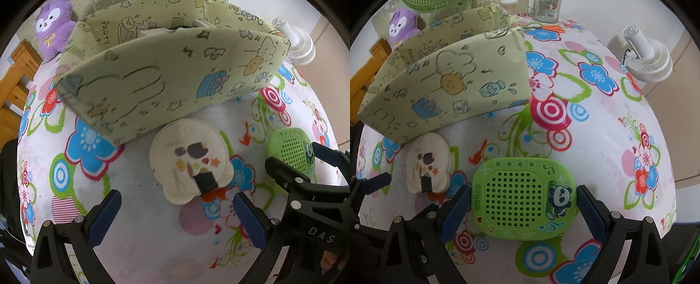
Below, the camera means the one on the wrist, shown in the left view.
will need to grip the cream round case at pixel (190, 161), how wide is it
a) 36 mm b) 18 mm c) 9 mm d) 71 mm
d) 71 mm
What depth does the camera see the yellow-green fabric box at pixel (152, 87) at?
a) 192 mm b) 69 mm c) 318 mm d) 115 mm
b) 69 mm
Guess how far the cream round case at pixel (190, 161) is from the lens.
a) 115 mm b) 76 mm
a) 115 mm
